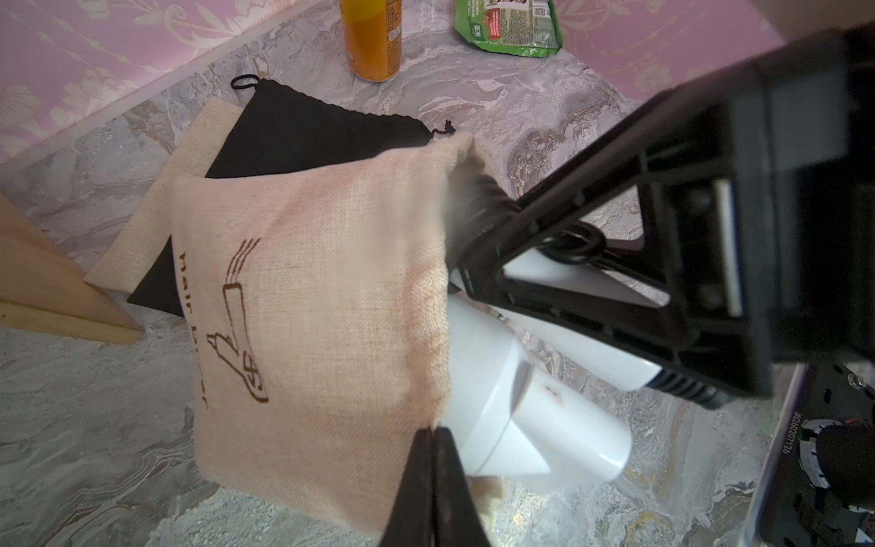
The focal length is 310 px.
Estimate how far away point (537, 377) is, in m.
0.102
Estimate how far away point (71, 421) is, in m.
0.239
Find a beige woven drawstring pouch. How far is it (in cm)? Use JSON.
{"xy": [322, 308], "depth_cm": 11.5}
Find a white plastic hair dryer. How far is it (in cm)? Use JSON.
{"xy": [502, 411], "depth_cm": 9.7}
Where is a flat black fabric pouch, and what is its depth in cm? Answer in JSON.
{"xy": [303, 136], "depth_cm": 32.3}
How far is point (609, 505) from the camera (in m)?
0.266
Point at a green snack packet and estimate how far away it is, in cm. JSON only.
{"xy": [509, 26], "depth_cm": 42.2}
